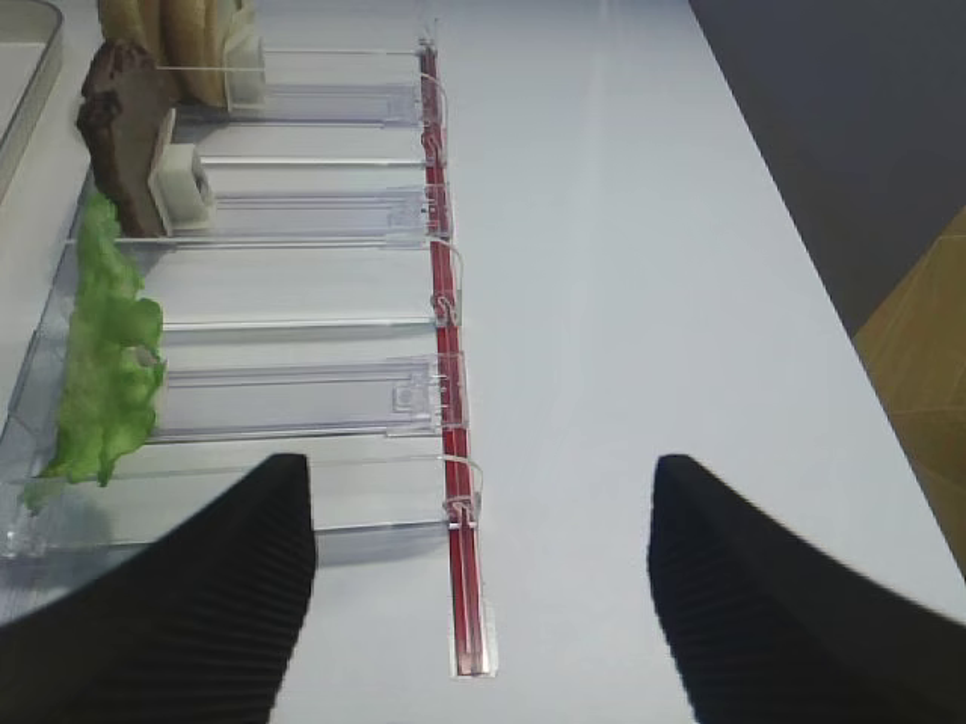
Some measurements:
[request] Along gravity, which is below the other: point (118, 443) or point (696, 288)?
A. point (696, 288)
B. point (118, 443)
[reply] A.
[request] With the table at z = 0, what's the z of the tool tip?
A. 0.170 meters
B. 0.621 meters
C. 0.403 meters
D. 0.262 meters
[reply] A.
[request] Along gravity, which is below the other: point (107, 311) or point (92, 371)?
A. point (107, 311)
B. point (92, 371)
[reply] B.
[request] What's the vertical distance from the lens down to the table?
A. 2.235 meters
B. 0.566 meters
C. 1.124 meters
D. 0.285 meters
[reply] D.
